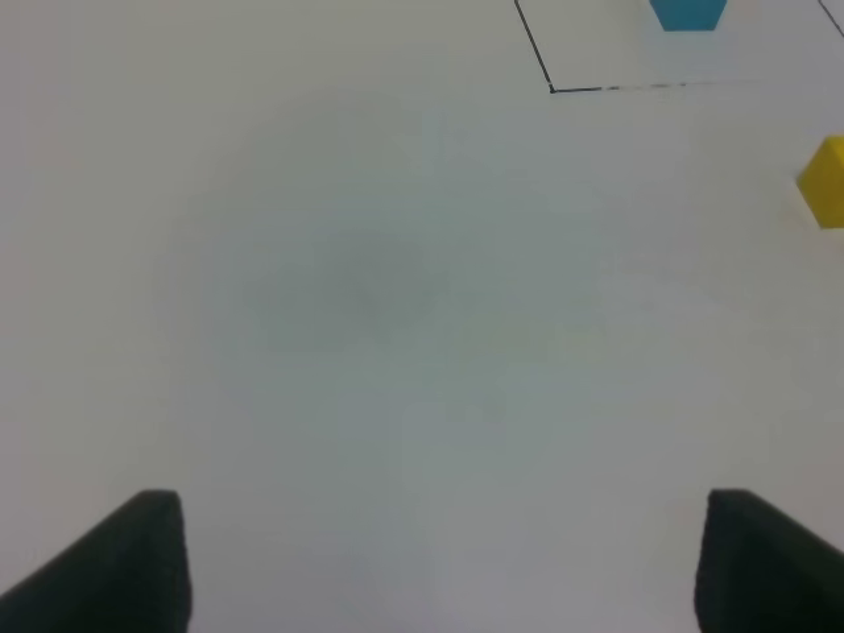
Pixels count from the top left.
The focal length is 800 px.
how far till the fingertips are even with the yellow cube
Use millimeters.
358 mm
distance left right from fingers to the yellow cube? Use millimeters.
228 mm to the right
